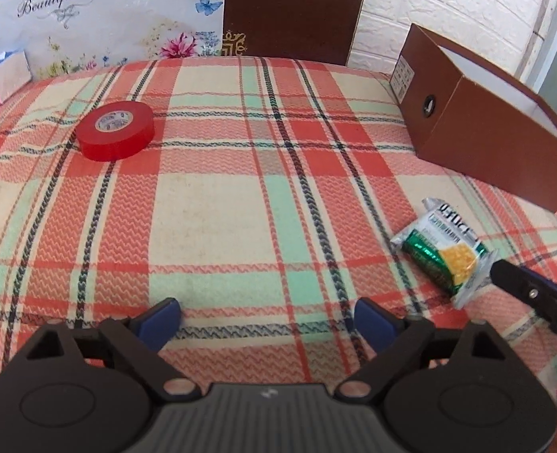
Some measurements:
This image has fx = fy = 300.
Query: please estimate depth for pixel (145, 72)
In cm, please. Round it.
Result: 32
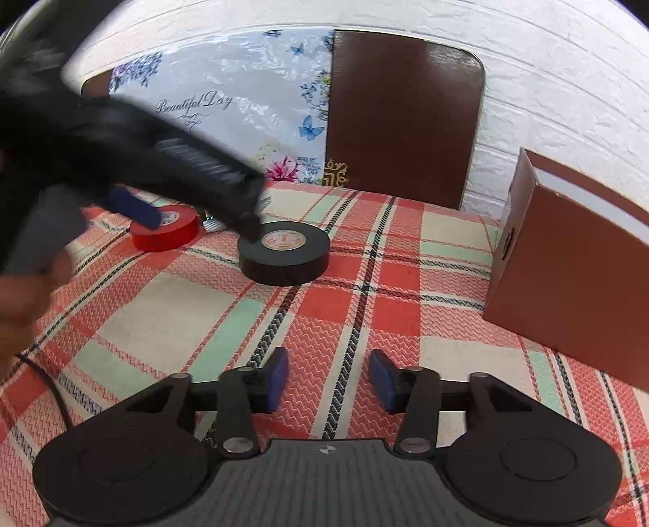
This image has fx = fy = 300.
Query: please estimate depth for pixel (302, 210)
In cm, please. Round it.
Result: 33
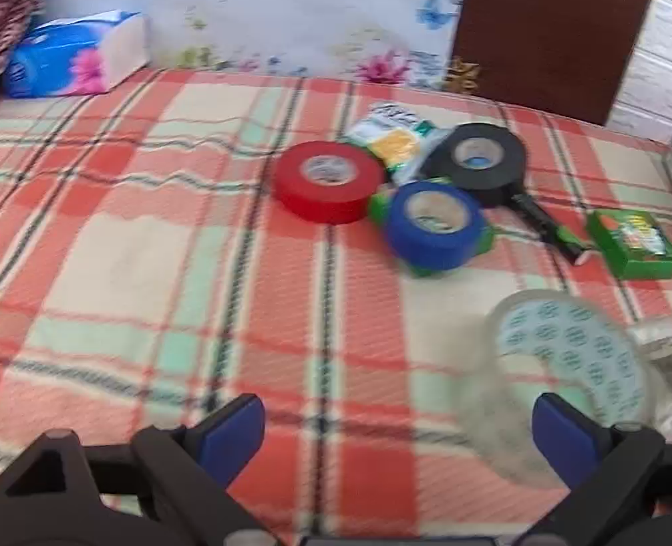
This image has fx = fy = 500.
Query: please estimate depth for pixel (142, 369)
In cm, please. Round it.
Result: 22
